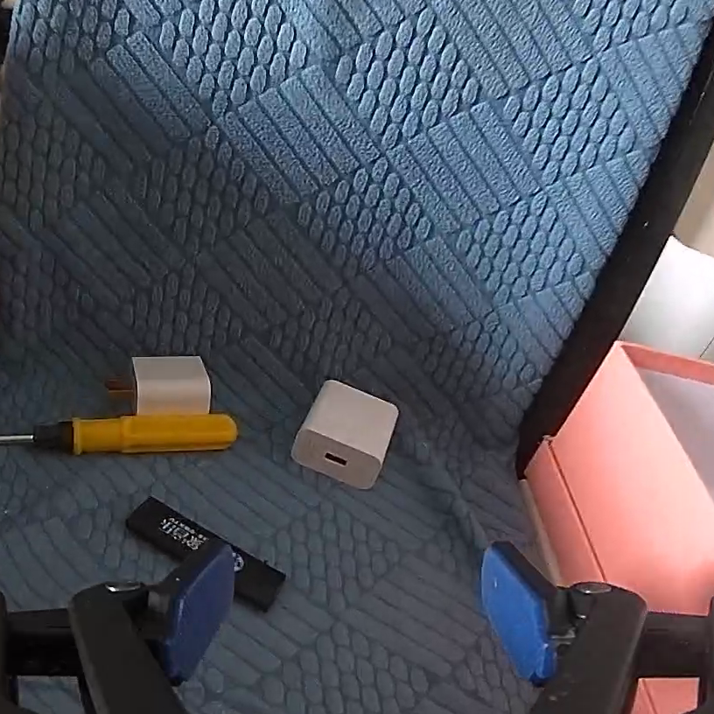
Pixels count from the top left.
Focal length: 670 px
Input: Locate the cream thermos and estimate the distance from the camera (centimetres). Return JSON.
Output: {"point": null, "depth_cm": null}
Input: Find the yellow screwdriver. Give the pixel, then the depth in centimetres. Return JSON.
Output: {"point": [136, 433], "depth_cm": 35}
Input: Give the pixel coordinates of a white charger cube. Return JSON.
Output: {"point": [345, 433]}
Input: At which pixel can you see a blue quilted mat, and how far away, in centimetres? Return JSON.
Output: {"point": [325, 143], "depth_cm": 33}
